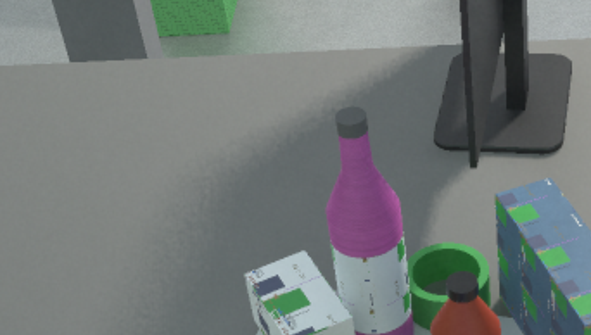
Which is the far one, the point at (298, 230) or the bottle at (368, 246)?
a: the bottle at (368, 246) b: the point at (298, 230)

b

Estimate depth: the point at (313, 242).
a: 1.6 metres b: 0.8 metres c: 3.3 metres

a

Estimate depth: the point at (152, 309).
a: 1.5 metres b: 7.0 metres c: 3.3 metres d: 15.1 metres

a

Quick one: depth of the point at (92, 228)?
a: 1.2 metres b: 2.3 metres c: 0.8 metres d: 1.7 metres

d

